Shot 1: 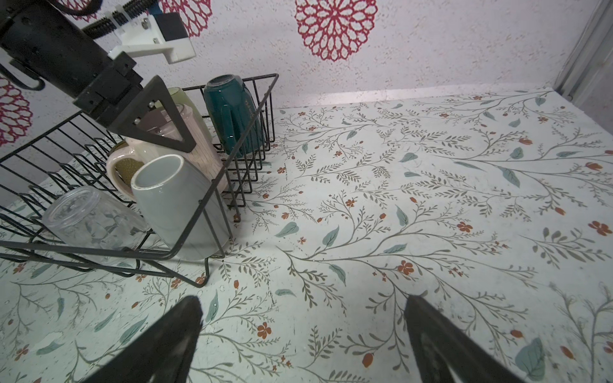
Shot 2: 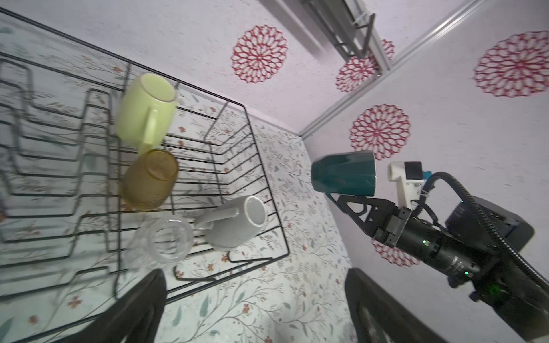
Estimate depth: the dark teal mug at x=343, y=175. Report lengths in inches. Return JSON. {"estimate_in": 14.1}
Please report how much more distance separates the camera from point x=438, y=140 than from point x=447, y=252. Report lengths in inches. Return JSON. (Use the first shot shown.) {"estimate_in": 5.1}
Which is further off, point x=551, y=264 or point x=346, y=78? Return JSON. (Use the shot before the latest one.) {"estimate": "point x=346, y=78"}
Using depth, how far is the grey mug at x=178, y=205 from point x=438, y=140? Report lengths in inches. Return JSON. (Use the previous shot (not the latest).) {"estimate_in": 15.7}
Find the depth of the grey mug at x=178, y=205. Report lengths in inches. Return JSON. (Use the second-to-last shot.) {"estimate_in": 8.4}
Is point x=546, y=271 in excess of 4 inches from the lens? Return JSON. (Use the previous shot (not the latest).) {"estimate": true}
